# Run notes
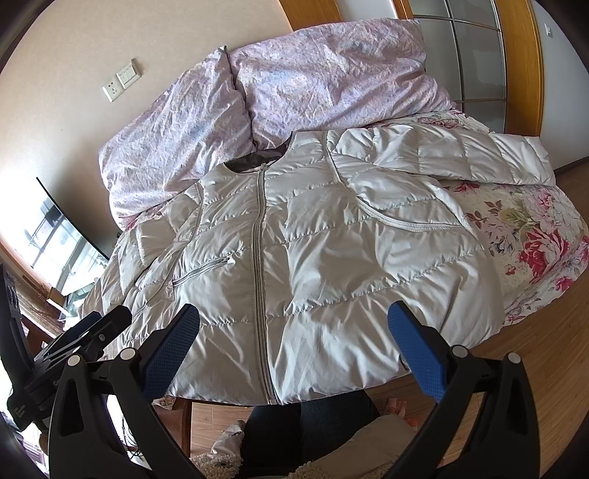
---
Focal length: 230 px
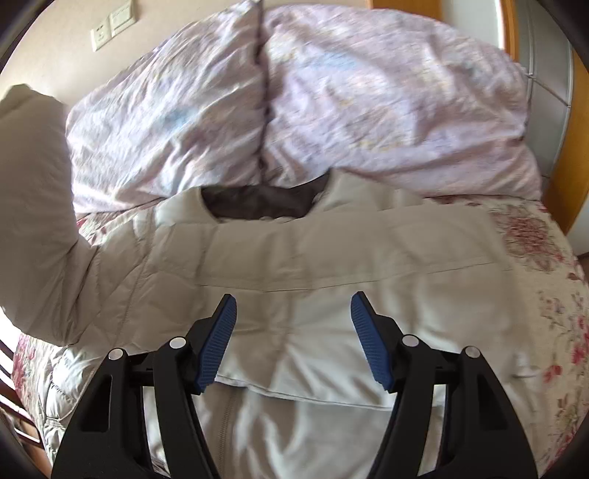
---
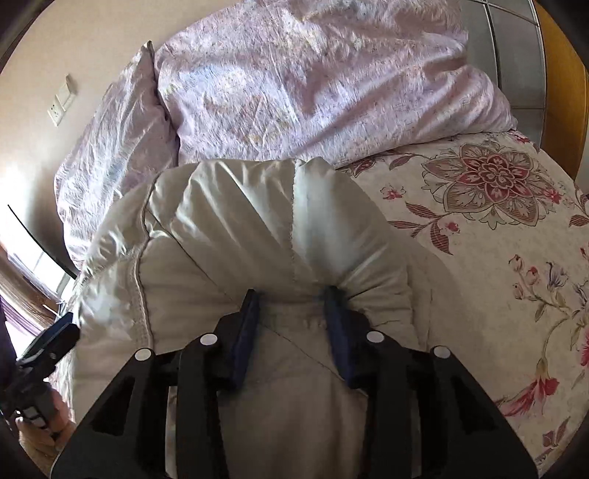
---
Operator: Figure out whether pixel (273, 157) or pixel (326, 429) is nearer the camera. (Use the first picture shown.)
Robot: The closer one is pixel (326, 429).
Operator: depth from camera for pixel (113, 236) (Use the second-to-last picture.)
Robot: Maybe 28.4 centimetres.
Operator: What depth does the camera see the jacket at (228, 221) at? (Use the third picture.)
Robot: 12.1 centimetres, roughly.
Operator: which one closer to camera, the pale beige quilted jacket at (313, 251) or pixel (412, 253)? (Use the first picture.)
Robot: Pixel (412, 253) is the nearer one.
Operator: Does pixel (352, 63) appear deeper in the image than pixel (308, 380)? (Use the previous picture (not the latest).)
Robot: yes
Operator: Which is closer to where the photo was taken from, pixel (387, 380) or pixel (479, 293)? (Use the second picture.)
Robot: That would be pixel (387, 380).
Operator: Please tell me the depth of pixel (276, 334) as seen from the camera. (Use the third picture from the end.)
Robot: 22.6 centimetres, roughly.
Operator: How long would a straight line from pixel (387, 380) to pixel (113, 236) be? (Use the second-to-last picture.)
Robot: About 39.8 centimetres apart.
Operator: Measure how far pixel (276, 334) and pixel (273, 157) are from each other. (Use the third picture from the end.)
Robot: I'd say 42.0 centimetres.
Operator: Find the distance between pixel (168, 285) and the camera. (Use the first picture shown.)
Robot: I'd say 33.5 centimetres.
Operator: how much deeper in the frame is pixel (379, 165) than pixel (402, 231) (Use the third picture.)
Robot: by 7.1 centimetres
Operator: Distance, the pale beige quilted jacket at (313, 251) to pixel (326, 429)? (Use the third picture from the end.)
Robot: About 31.4 centimetres, straight-line.
